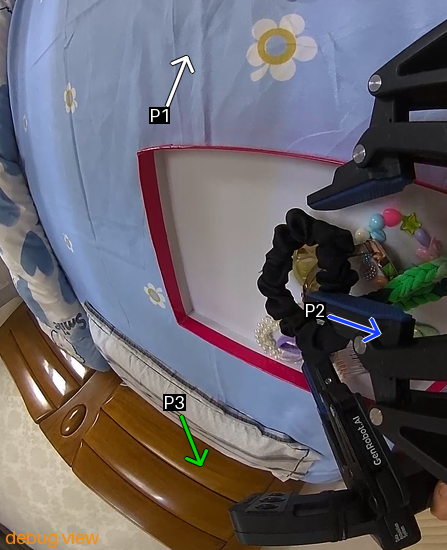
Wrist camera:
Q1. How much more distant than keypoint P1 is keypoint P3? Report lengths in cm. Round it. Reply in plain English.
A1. 58cm, approximately.

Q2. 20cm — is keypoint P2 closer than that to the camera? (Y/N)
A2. Y.

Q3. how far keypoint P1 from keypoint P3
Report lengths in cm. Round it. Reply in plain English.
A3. Straight line: 103cm.

